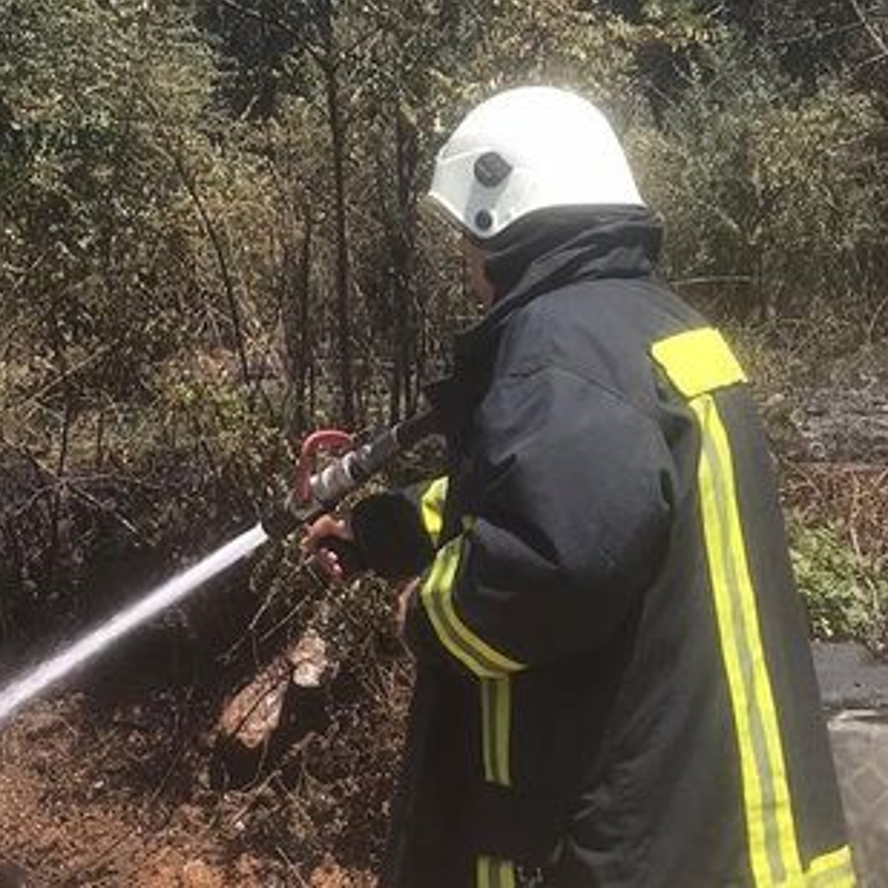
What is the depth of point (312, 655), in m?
5.285
